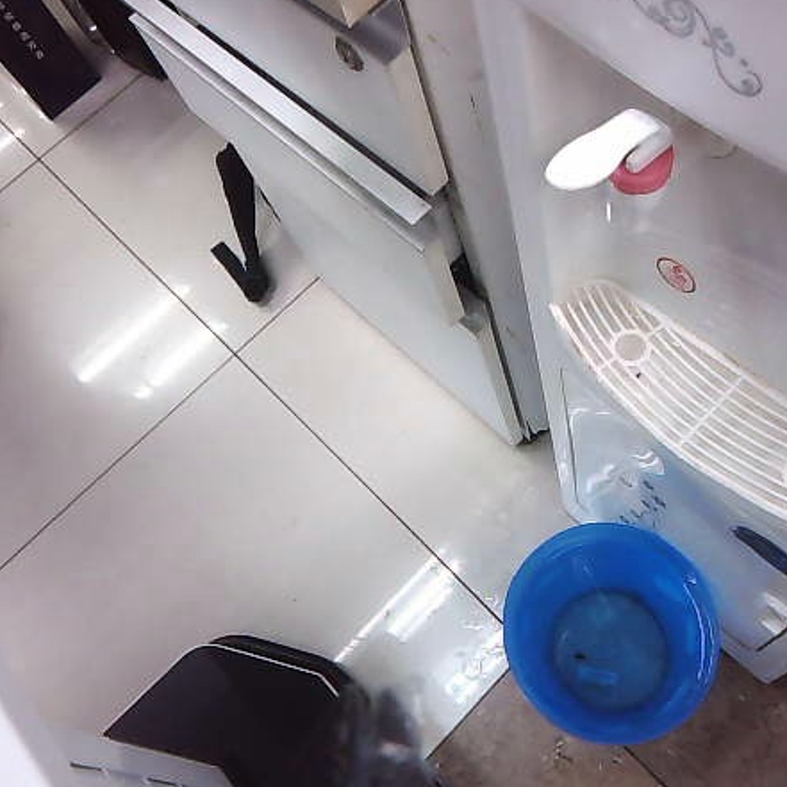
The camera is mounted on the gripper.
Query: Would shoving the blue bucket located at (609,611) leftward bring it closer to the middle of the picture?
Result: yes
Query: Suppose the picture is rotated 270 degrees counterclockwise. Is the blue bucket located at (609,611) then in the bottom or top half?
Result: bottom
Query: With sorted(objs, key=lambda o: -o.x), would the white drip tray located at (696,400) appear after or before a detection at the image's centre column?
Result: before
